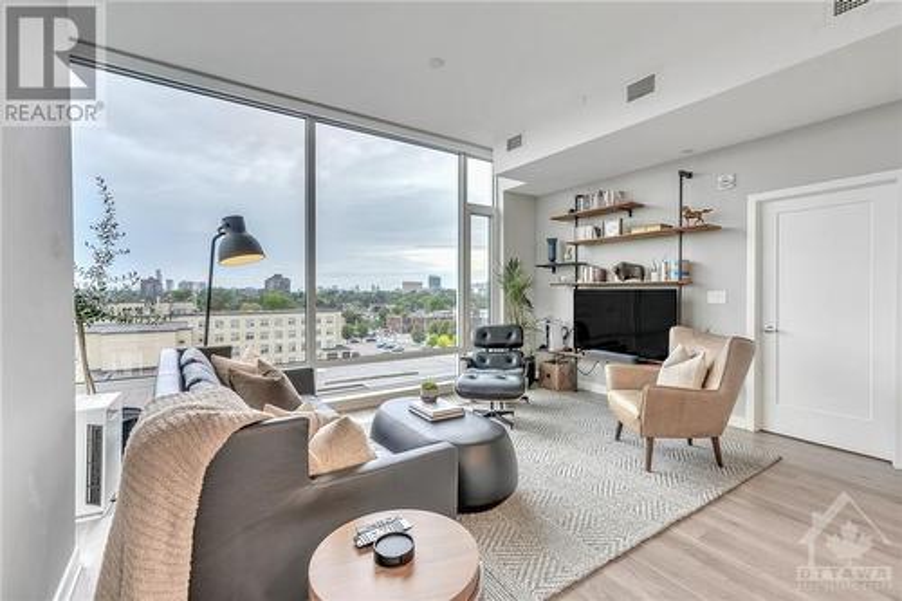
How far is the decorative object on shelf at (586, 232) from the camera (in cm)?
487.3
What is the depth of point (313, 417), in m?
1.64
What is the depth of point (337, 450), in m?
1.59
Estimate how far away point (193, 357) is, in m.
2.50
